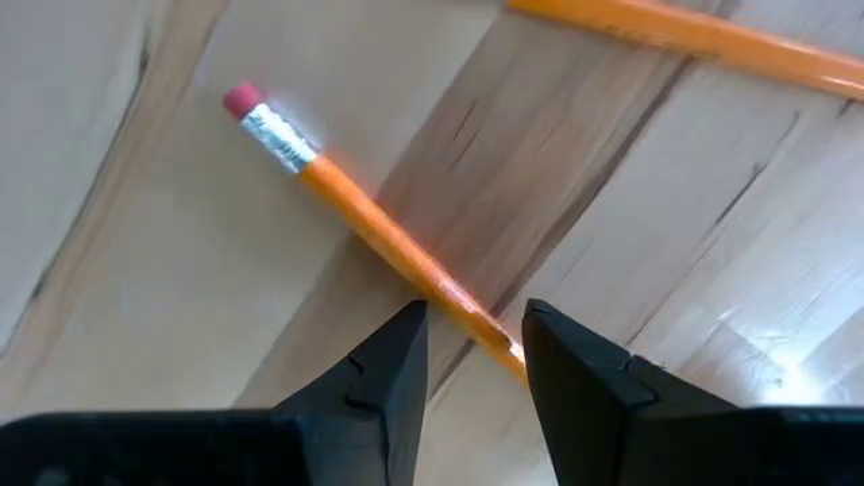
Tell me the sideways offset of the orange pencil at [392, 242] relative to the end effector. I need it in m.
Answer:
0.022 m left
